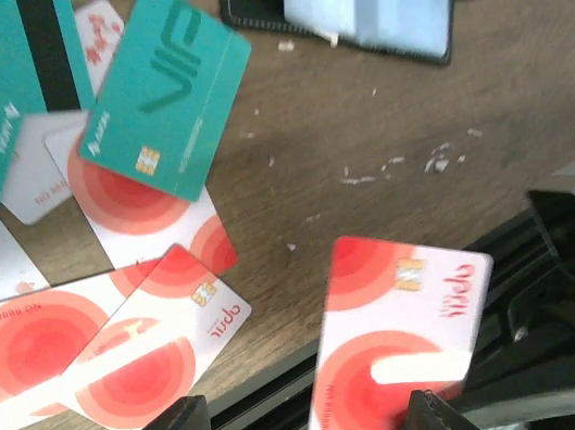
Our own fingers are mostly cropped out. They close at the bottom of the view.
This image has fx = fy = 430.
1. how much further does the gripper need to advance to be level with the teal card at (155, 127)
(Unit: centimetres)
About 13 centimetres along the axis.
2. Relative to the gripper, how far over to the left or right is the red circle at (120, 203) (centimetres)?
Approximately 8 centimetres to the left.
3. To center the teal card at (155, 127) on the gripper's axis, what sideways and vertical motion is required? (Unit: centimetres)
Move 7 centimetres to the left and 5 centimetres up.
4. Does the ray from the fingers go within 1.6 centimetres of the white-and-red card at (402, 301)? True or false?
False
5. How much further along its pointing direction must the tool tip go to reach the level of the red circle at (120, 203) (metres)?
Around 0.11 metres forward.
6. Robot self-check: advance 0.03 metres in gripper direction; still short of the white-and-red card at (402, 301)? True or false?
True
